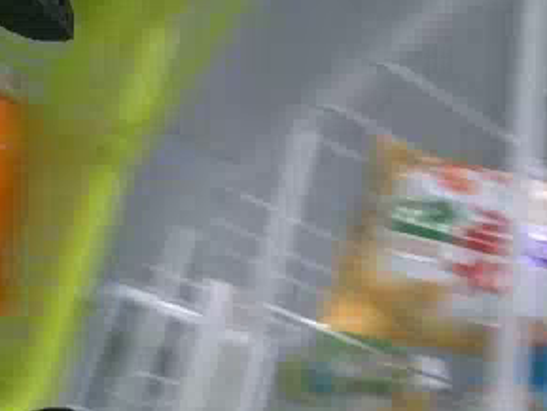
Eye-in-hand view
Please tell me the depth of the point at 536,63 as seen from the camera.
363 millimetres.
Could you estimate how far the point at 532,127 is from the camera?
342 millimetres.
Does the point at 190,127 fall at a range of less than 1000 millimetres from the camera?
No.
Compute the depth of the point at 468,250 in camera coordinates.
567 millimetres.
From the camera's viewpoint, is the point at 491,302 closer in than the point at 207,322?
Yes.
